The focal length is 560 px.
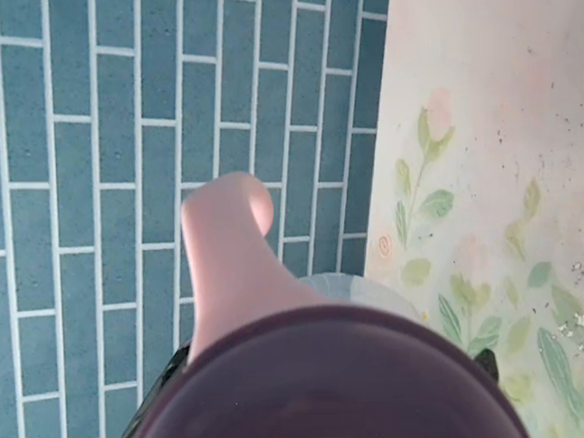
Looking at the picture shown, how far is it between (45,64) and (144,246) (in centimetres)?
19.5

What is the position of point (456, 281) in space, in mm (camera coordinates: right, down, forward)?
(149, 53, 495)

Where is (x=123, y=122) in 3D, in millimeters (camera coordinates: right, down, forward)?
(-170, -92, 583)

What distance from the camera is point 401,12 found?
1.862 ft

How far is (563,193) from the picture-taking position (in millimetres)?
384

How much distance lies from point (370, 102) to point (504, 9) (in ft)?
0.828

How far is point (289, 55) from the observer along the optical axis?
2.060ft

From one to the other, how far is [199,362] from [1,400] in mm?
618

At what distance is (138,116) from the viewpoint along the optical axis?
0.586 m

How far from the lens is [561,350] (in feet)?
1.274

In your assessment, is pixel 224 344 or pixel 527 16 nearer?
pixel 224 344

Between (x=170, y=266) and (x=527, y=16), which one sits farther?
(x=170, y=266)

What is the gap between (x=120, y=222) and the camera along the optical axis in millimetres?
605

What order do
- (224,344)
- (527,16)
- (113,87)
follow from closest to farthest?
(224,344)
(527,16)
(113,87)

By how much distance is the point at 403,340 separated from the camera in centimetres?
8.0

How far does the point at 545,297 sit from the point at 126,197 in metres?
0.418

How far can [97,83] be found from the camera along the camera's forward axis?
56.6cm
